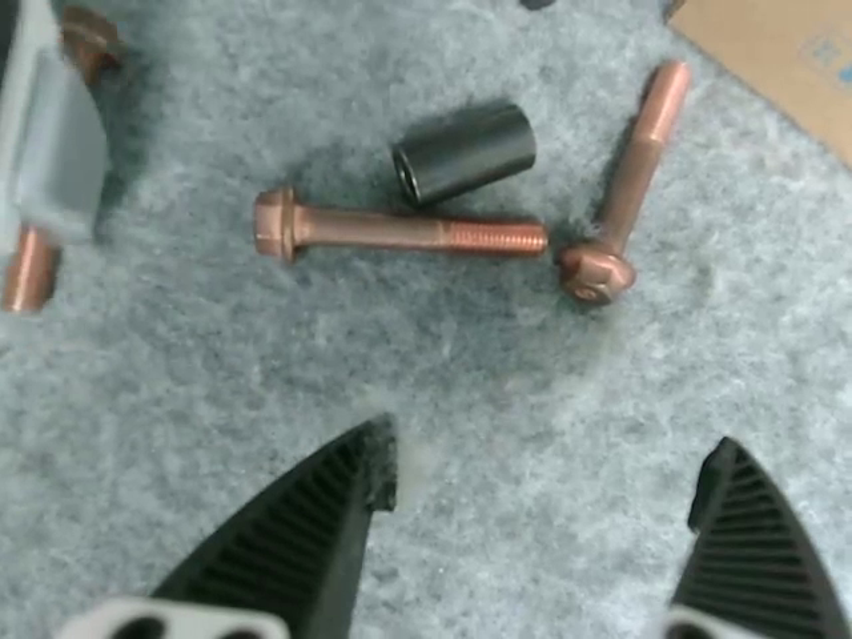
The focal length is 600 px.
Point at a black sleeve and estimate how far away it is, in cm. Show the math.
Pixel: (466, 149)
Edge pixels: (397, 175), (530, 125)
Span in pixels = √((530 − 397)² + (175 − 125)²) = 142 px
True span ≈ 3.6 cm
Distance = focal length × true span ÷ span in pixels = 600 × 3.6 ÷ 142 = 15.2 cm
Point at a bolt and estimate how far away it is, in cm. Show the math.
Pixel: (400, 228)
Edge pixels: (254, 224), (539, 224)
Span in pixels = 539 − 254 = 285 px
True span ≈ 7.2 cm
Distance = focal length × true span ÷ span in pixels = 600 × 7.2 ÷ 285 = 15.2 cm
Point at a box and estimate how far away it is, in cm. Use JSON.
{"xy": [786, 55], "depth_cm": 16.2}
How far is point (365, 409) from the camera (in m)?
0.153
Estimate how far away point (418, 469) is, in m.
0.152
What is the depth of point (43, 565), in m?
0.139
